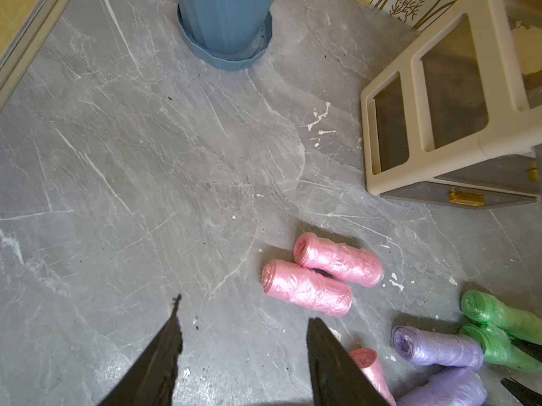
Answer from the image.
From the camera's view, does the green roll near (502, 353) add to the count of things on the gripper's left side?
No
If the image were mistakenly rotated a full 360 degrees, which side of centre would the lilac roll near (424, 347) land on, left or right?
Right
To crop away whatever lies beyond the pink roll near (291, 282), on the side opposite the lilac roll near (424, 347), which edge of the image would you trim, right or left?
Left
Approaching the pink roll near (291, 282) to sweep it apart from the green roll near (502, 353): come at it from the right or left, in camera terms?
Right
